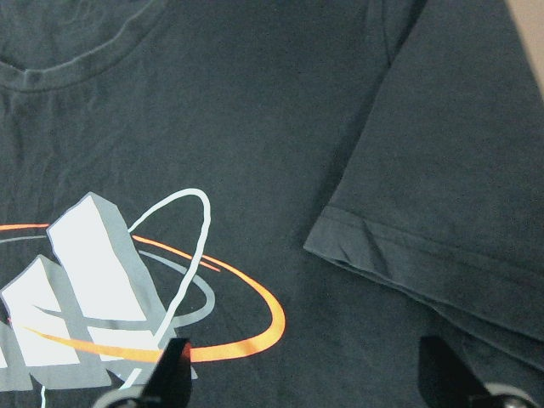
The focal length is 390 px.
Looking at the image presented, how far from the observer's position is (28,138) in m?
0.270

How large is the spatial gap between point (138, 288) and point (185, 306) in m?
0.032

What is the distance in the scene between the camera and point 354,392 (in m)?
0.193

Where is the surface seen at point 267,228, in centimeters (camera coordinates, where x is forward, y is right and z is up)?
(21.9, -0.3, -1.4)

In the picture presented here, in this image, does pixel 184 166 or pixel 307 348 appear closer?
pixel 307 348

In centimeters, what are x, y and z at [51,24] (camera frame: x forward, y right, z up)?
(28.3, -16.0, 12.9)

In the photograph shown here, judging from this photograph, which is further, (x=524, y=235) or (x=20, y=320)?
(x=20, y=320)

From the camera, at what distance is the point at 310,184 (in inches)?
8.58

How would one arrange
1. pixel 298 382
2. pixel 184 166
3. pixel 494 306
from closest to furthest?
pixel 494 306 → pixel 298 382 → pixel 184 166

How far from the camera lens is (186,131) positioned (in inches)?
9.64

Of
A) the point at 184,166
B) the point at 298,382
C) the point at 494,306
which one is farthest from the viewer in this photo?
the point at 184,166

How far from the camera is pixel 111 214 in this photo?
0.245 meters

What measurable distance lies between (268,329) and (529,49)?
20.1 cm

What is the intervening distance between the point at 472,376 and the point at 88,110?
261 mm

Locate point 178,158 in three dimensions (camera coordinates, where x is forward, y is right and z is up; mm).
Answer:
(242, -58, 27)

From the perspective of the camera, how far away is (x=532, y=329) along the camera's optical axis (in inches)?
6.38

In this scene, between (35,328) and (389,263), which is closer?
(389,263)

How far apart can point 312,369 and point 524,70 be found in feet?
0.604

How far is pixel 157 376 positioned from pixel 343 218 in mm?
119

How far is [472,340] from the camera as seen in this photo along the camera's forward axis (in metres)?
0.179

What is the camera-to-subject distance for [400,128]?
0.665ft

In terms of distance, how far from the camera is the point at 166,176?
0.242 meters

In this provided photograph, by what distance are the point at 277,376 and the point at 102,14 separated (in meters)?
0.263
